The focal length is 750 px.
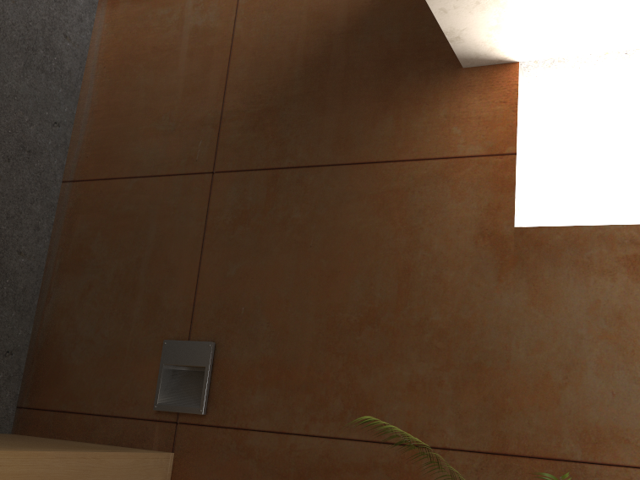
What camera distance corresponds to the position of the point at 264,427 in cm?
263

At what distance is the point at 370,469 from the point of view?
7.97ft

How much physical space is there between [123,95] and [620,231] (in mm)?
2178

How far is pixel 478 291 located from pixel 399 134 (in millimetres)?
656

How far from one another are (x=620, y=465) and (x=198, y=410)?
1433 mm

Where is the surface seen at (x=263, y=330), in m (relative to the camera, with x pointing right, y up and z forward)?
(-0.20, -0.33, 2.73)

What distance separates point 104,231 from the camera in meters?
3.18

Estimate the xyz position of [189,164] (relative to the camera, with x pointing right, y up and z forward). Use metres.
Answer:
(-0.53, 0.31, 3.08)

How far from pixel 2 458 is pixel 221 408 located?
0.82 m

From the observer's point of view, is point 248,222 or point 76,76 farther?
point 76,76

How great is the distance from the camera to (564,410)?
87.6 inches

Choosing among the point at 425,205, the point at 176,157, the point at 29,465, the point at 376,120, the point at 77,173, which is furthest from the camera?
the point at 77,173

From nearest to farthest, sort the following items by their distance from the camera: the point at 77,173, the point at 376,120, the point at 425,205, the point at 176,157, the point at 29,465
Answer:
the point at 29,465, the point at 425,205, the point at 376,120, the point at 176,157, the point at 77,173

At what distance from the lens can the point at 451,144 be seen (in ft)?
8.54

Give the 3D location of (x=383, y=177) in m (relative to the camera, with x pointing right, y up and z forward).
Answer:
(0.23, 0.23, 2.68)

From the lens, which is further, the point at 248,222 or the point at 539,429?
the point at 248,222

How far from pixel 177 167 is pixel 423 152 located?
1.05 meters

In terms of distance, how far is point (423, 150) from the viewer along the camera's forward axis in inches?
104

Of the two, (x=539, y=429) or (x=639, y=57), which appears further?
(x=639, y=57)

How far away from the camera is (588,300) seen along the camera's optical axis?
228 cm

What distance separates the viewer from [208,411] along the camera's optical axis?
2741 millimetres

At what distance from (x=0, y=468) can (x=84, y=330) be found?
105 cm

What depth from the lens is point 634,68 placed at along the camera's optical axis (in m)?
2.54
